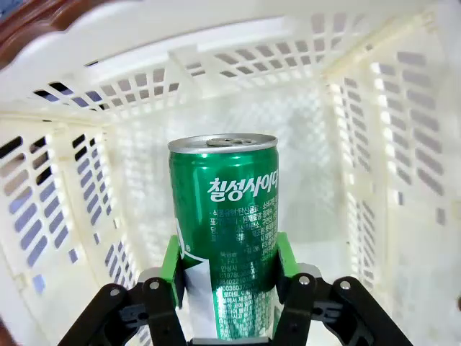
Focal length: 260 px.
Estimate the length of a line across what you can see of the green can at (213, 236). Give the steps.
True size: about 4.6 cm
Endpoints: (179, 238), (277, 235)
Apparent size = sqrt((277 - 179)^2 + (238 - 235)^2) = 98 px
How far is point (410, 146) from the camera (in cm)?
12.8
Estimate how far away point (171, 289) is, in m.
0.098
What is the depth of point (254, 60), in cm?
15.6
